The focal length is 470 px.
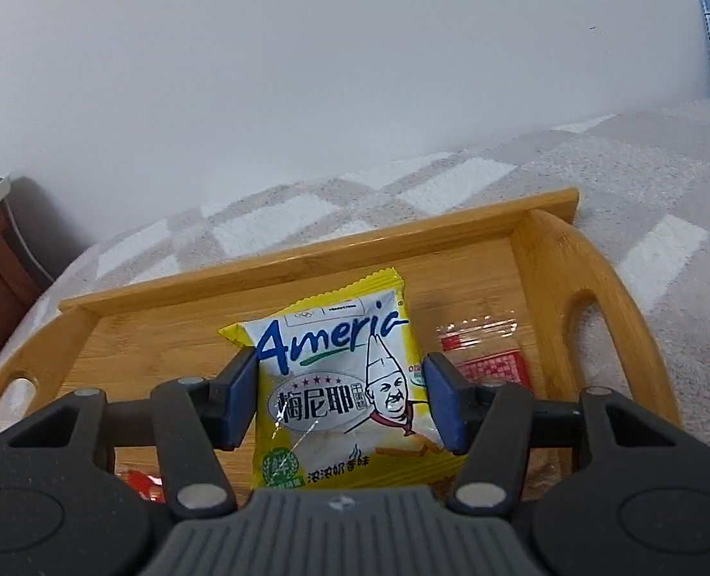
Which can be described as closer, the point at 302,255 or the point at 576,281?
the point at 576,281

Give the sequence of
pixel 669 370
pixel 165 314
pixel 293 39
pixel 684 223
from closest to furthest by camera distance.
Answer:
1. pixel 669 370
2. pixel 684 223
3. pixel 165 314
4. pixel 293 39

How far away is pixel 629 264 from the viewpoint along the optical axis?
0.218 m

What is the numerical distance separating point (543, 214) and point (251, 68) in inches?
12.54

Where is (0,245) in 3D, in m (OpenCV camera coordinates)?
(-0.424, -0.040, 0.456)

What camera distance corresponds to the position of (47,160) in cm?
49.4

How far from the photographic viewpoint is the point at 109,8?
370 mm

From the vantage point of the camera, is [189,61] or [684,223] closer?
[684,223]

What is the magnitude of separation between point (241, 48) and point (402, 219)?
0.235m

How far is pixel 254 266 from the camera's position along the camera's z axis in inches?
11.20

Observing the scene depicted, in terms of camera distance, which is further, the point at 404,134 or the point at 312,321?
the point at 404,134

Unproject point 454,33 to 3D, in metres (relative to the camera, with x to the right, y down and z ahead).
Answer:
(0.090, -0.224, 0.376)

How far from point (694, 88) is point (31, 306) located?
0.794 meters

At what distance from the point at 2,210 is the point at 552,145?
60.2 cm

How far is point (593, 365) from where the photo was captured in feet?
0.558

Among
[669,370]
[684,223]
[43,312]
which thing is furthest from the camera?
[43,312]

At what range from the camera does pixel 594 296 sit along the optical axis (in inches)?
6.68

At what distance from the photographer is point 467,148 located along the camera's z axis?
1.475ft

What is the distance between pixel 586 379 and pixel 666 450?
112 millimetres

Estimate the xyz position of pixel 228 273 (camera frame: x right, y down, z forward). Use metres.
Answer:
(-0.078, -0.008, 0.289)

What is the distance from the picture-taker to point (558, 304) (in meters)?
0.187

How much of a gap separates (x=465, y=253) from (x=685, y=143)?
0.220m

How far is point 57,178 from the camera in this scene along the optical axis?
1.675 ft
